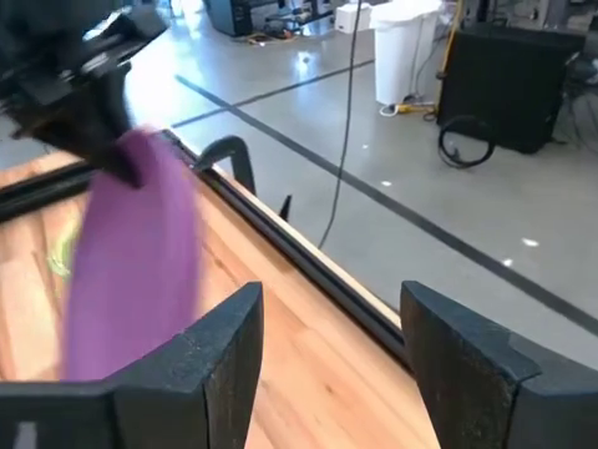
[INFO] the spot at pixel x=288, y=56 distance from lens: 389.7cm
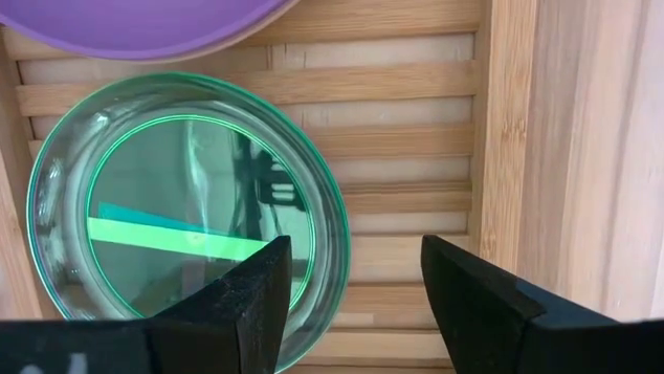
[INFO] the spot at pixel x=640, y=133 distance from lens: 15.5cm
